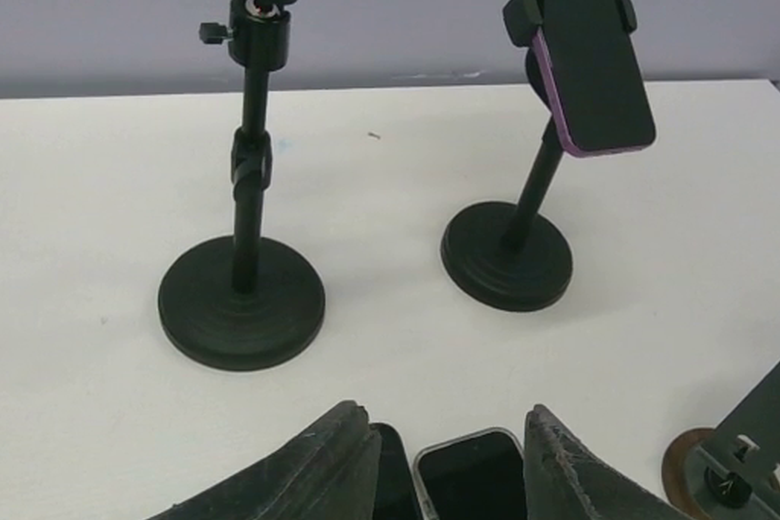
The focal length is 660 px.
Does aligning the hand with the tall clamp stand near <242, 289> involve moving right?
no
How far in front of the tool tip does the dark phone near <581, 44> sit along the approach axis, ignoring sideways offset? Report lengths in centimetres. Number only.
29
Measure the sideways offset of the dark phone near <581, 44> from the jaws. Report lengths in centimetres. Number only. Use signs: + is right.
+7
By how much should the gripper move forward to bring its tips level with the tall clamp stand near <242, 289>? Report lengths in centimetres. Number only.
23
